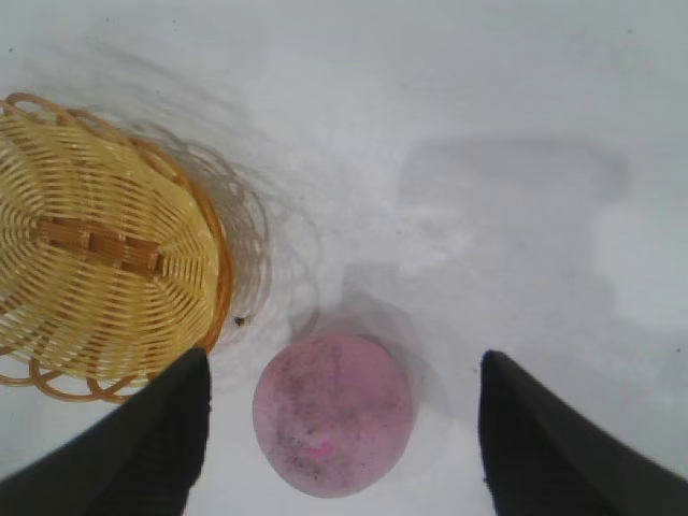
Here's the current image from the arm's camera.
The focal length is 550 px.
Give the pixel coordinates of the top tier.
I can't see the top tier here.
